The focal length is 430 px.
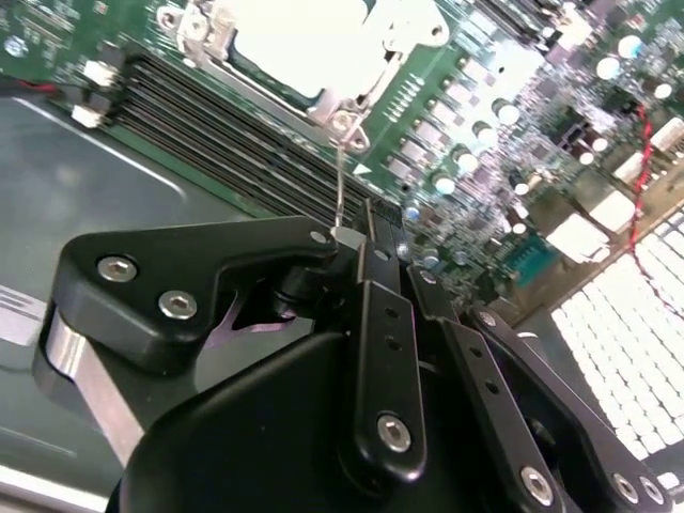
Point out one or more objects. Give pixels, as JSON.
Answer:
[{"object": "thin wire locking lever", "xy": [340, 182]}]

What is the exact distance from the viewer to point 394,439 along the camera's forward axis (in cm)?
6.4

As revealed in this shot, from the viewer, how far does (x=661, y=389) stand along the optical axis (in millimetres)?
143

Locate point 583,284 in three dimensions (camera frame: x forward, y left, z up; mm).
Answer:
(192, -111, -15)

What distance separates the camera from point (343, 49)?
170 mm

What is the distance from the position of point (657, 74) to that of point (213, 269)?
0.198 m

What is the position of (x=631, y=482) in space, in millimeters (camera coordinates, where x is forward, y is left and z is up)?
(83, -57, -45)

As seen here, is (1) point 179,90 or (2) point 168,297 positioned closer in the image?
(2) point 168,297

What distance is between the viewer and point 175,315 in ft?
0.236

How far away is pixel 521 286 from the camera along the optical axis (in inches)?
8.87

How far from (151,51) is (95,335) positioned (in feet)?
0.499

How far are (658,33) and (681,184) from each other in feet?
0.200

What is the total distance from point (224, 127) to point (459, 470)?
170 millimetres

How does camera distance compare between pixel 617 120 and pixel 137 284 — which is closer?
pixel 137 284

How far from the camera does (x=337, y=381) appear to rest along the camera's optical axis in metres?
0.080

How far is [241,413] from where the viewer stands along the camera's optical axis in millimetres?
65

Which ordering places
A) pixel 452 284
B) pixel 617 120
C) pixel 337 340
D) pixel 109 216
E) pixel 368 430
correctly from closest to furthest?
pixel 368 430 → pixel 337 340 → pixel 617 120 → pixel 109 216 → pixel 452 284

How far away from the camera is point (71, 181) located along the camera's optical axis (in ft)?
0.656
